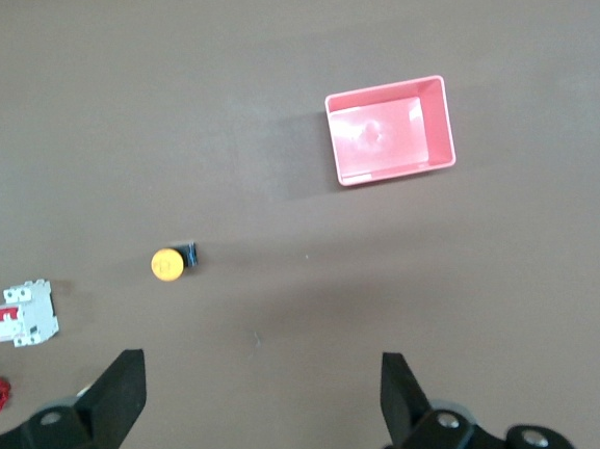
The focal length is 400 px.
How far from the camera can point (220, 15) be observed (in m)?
0.529

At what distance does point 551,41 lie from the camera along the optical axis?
1.772ft

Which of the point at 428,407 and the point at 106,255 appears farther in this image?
the point at 106,255

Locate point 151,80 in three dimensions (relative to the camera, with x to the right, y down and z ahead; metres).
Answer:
(-0.202, -0.195, 0.537)

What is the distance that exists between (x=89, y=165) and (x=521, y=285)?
0.630 metres

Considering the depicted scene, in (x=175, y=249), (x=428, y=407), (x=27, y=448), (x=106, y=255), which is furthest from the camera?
(x=106, y=255)

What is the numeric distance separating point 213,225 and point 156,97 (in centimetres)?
19.1

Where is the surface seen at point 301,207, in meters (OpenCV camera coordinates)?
(0.001, -0.024, 0.559)

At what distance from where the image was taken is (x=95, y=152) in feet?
1.791

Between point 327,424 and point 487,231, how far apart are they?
36.3 cm

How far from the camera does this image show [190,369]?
0.582 meters

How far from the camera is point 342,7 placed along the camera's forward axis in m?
0.531

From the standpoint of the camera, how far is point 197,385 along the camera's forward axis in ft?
1.919

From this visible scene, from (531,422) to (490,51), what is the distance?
537 mm

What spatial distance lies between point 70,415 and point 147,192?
48.0 cm

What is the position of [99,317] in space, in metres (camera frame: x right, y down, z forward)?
(-0.288, 0.133, 0.571)

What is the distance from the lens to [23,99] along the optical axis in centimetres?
53.6

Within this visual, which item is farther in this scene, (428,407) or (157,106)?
(157,106)

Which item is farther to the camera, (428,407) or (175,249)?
(175,249)

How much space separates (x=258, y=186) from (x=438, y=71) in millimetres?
291

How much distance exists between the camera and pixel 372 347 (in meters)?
0.582

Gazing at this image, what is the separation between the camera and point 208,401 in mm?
588

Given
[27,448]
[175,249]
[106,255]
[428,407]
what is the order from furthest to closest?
1. [106,255]
2. [175,249]
3. [428,407]
4. [27,448]
